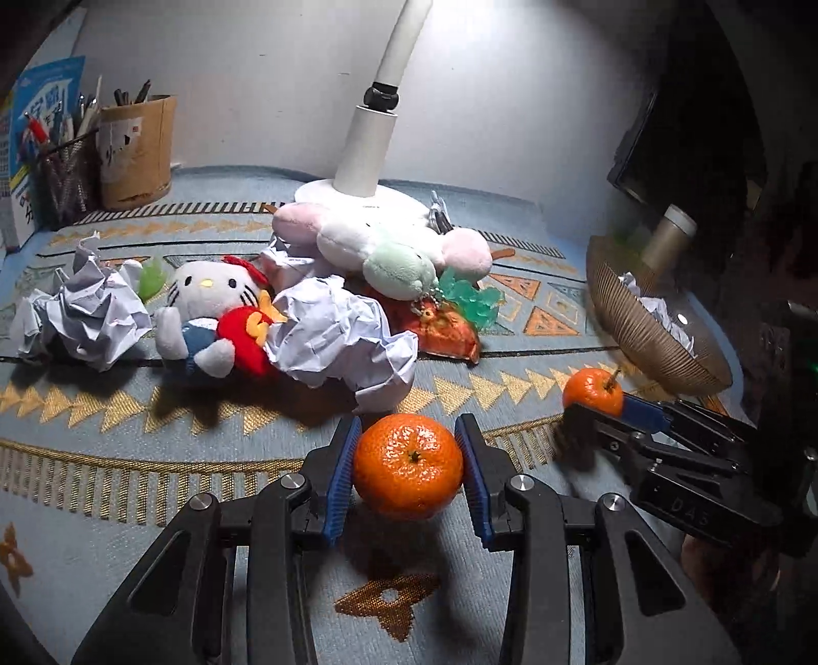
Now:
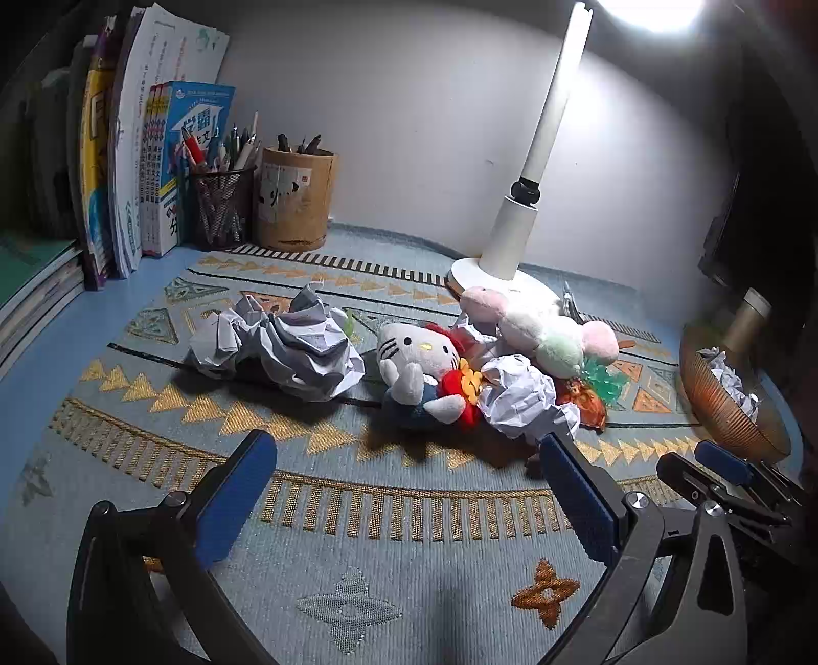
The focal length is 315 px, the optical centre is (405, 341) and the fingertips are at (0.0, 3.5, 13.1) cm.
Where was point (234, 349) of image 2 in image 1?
[35, 330]
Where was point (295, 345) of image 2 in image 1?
[72, 312]
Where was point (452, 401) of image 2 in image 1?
[216, 349]
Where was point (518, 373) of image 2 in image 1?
[315, 299]
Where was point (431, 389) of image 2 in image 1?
[209, 334]
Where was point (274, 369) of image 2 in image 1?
[67, 343]
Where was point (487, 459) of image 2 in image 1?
[297, 416]
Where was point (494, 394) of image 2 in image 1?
[284, 331]
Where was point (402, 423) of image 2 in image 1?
[180, 382]
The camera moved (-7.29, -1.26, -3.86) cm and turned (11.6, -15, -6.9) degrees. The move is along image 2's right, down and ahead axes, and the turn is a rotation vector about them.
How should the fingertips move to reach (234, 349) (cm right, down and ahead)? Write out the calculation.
Match in image 1: (35, 330)
Lens distortion: too large to triangulate
Depth: about 16.4 cm
Right of the camera: about -10.0 cm
Down from the camera: about 0.4 cm
From the fingertips = (right, down, depth) - fingertips = (-10.0, 0.4, 16.4) - (0.0, 3.5, 13.1) = (-10.0, -3.1, 3.3) cm
Is that point where the fingertips would close? no
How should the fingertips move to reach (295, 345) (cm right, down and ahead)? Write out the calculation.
Match in image 1: (72, 312)
Lens distortion: too large to triangulate
Depth: about 16.8 cm
Right of the camera: about -6.1 cm
Down from the camera: about 0.2 cm
From the fingertips = (right, down, depth) - fingertips = (-6.1, 0.2, 16.8) - (0.0, 3.5, 13.1) = (-6.1, -3.3, 3.7) cm
Is that point where the fingertips would close? no
